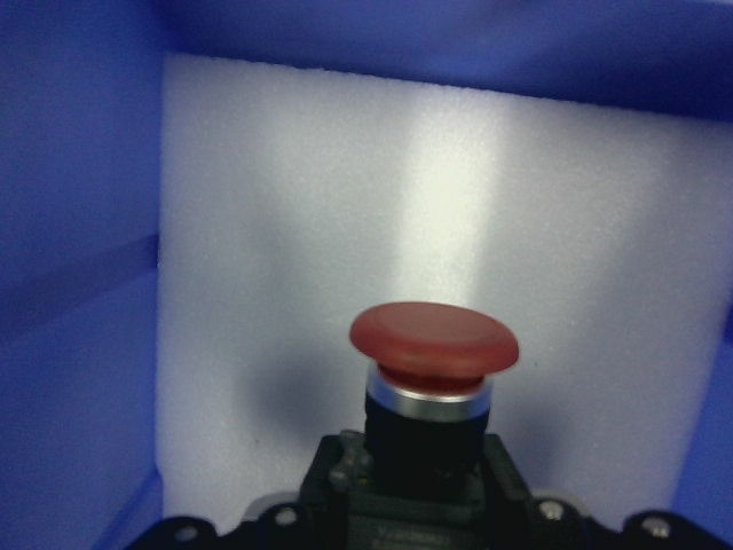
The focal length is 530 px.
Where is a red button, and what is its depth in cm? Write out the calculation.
Position in the image: (428, 346)
Edges: (352, 342), (518, 350)
Size in the image = sqrt((518 - 352)**2 + (350 - 342)**2) = 166 px
True size ~ 4.3 cm
Distance from the camera = focal length * true size / size in the image = 530 * 4.3 / 166 = 13.7 cm
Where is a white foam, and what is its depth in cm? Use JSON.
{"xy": [326, 195], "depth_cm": 16.9}
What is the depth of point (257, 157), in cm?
16.8
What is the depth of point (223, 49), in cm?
15.8
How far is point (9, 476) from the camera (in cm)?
12.3
